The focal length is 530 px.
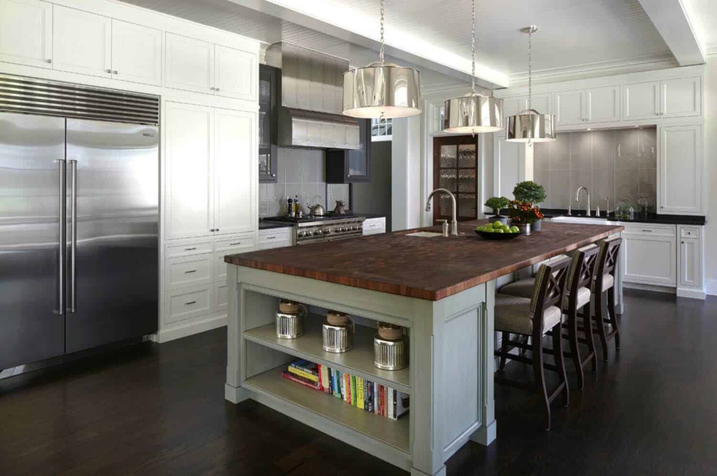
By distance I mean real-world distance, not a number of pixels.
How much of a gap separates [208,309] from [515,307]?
2.92m

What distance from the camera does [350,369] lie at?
2.68 metres

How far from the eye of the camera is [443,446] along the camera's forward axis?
7.98 ft

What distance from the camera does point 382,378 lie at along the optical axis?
2.54 metres

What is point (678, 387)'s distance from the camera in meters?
3.46

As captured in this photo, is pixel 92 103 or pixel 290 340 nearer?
pixel 290 340

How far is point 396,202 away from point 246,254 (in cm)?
549

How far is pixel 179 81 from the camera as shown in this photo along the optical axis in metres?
4.50

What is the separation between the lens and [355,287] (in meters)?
2.53

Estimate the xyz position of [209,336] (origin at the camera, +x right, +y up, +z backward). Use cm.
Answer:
(-133, -88, -468)

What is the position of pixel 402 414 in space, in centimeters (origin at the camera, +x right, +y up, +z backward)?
(23, -93, -277)

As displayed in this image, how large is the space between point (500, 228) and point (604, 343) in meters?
1.16

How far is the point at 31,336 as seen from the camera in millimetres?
3639

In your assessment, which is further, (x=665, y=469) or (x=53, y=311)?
(x=53, y=311)

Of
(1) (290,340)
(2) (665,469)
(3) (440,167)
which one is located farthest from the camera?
(3) (440,167)

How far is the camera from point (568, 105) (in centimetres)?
704

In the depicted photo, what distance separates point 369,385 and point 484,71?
5464 millimetres

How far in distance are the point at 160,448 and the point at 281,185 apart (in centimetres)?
416

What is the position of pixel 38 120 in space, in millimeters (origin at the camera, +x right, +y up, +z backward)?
(-2178, 800, -3580)

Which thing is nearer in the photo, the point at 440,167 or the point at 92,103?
the point at 92,103

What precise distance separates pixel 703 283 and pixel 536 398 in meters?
4.10

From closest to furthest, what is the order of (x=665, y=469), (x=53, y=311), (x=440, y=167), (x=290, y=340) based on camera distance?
1. (x=665, y=469)
2. (x=290, y=340)
3. (x=53, y=311)
4. (x=440, y=167)

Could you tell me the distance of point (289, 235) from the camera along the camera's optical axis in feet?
18.9
